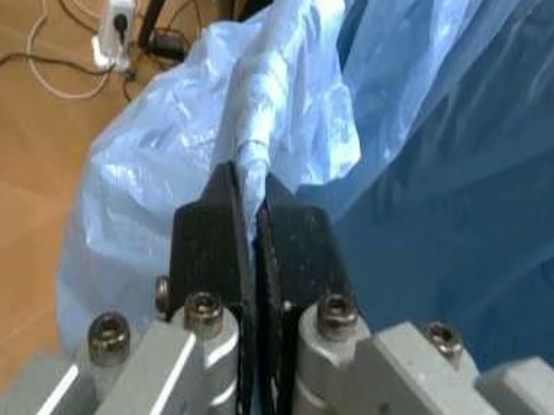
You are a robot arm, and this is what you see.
<question>Tell me the distance from the viewpoint to the spot at pixel [522, 343]. No need to be exact.</question>
<answer>24 centimeters</answer>
<question>Between the spot at pixel [385, 182] and the spot at pixel [488, 131], how far is it? No need to be exact.</question>
<answer>4 centimeters</answer>
<question>Would you say the spot at pixel [35, 124] or the spot at pixel [488, 131] is farther from the camera?</question>
<answer>The spot at pixel [35, 124]</answer>
<question>Q: distance between the spot at pixel [534, 195] and the spot at pixel [522, 343]? No need to be exact.</question>
<answer>6 centimeters</answer>
<question>With the spot at pixel [271, 144] as zero, what's the depth of the spot at pixel [385, 182]? No need to be exact.</question>
<answer>10 centimeters</answer>
<question>Find the depth of the spot at pixel [38, 298]. No need to be exact.</question>
<answer>84 centimeters</answer>
<question>Distance of the spot at pixel [534, 195] from camera < 41 centimeters?</question>
<answer>Yes</answer>
<question>How far apart are the spot at pixel [35, 124] and the spot at pixel [271, 144] in real space, point to point? No need to be exact.</question>
<answer>107 centimeters</answer>
